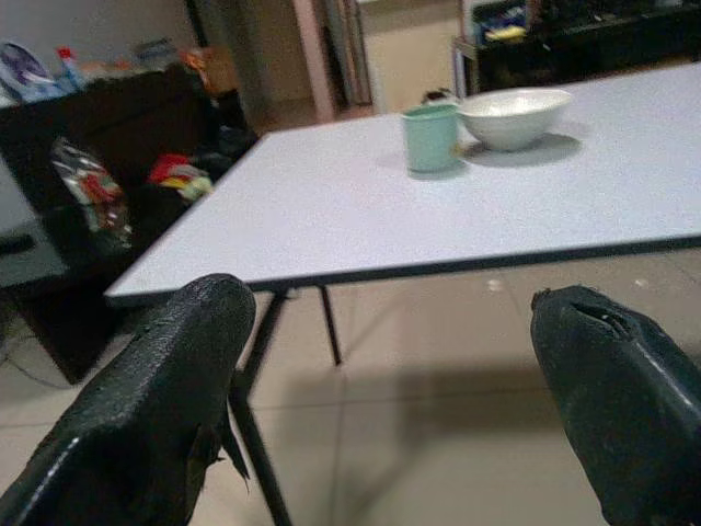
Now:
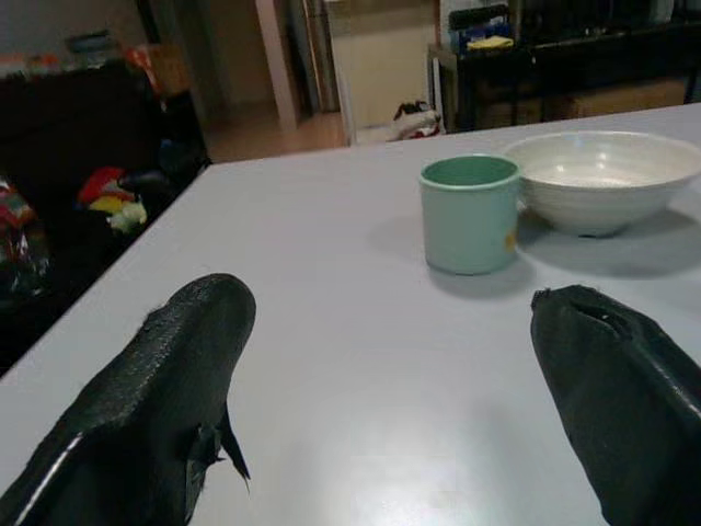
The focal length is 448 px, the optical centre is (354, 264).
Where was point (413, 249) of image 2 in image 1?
[400, 167]
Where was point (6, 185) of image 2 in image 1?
[101, 167]
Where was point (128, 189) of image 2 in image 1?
[197, 166]
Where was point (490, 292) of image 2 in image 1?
[442, 182]
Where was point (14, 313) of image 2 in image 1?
[114, 257]
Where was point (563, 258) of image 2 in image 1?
[494, 165]
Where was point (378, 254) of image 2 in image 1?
[377, 171]
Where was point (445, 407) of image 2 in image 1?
[400, 224]
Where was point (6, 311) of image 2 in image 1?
[108, 255]
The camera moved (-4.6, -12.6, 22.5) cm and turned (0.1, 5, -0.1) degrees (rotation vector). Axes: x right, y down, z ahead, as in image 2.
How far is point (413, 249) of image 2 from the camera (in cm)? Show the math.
Match in image 1: (400, 167)
Lens distortion: small
With the camera's turn undone = (400, 167) rotated by (-0.1, -5, 0.1) degrees = (361, 168)
Disparity in y = 168 − 249 = -81 px
Pixels from centre = 168 − 264 = -96 px
Depth = (focal length × move down − pixels from centre × move ahead) / disparity = (448 × (-12.6) − (-96) × 22.5) / (-81) = (-5644.8 − (-2160)) / (-81) = -3484.8 / (-81) = 43.0 cm
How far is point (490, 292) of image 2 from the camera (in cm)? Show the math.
Match in image 1: (442, 182)
Lens distortion: small
With the camera's turn undone = (442, 182) rotated by (-0.1, -5, 0.1) degrees = (402, 184)
Disparity in y = 184 − 292 = -108 px
Pixels from centre = 184 − 264 = -80 px
Depth = (focal length × move down − pixels from centre × move ahead) / disparity = (448 × (-12.6) − (-80) × 22.5) / (-108) = (-5644.8 − (-1800)) / (-108) = -3844.8 / (-108) = 35.6 cm
